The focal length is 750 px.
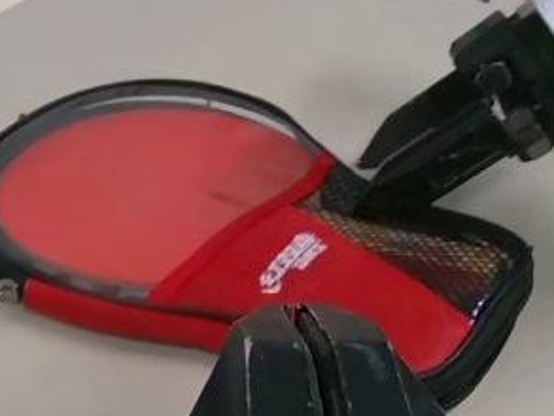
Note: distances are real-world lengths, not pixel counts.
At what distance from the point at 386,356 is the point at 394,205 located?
0.896 feet

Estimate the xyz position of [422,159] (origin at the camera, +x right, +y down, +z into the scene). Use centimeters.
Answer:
(6.3, -2.1, 33.0)

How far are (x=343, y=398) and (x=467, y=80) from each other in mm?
273

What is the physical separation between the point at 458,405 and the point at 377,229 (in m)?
0.089

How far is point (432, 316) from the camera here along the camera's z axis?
0.290 m

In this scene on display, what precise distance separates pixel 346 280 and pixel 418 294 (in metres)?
0.029

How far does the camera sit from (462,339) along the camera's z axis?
282 mm

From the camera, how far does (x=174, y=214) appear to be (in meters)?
0.351

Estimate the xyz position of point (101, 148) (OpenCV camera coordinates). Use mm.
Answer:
(-94, -32, 396)

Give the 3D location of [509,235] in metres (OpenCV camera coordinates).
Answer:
(0.102, 0.012, 0.331)

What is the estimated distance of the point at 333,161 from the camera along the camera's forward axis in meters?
0.376

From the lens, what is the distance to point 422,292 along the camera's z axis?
300 mm

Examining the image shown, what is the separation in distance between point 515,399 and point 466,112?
0.120 meters

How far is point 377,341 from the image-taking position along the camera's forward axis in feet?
0.259

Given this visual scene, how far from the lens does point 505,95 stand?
1.029 feet

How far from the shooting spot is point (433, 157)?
1.080 feet

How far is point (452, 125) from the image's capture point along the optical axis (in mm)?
325

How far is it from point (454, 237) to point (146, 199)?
0.478ft
